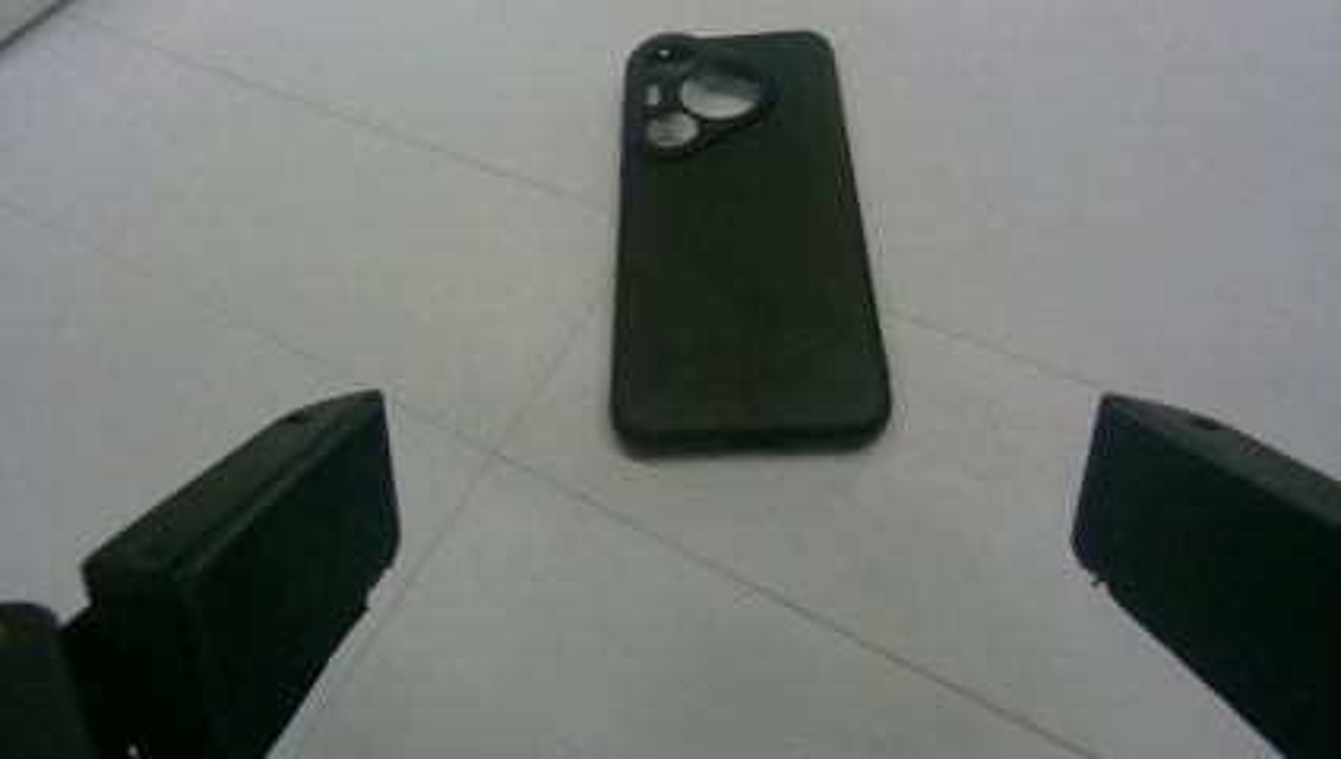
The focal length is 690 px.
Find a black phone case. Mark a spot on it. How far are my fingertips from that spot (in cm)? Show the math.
Where the fingertips would meet: pixel (723, 419), depth ≈ 11.2 cm
Black phone case: pixel (751, 371), depth ≈ 19.5 cm
Ahead = object depth - fingertip depth = 19.5 - 11.2 = 8.3 cm
Right of the fingertips ≈ 1.4 cm
Down from the fingertips ≈ -0.9 cm
Total distance = √(ahead² + right² + down²) = √(8.3² + 1.4² + (-0.9)²) = 8.5 cm
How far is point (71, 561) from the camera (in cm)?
20.1
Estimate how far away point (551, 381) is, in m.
0.211
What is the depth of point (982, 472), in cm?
18.5
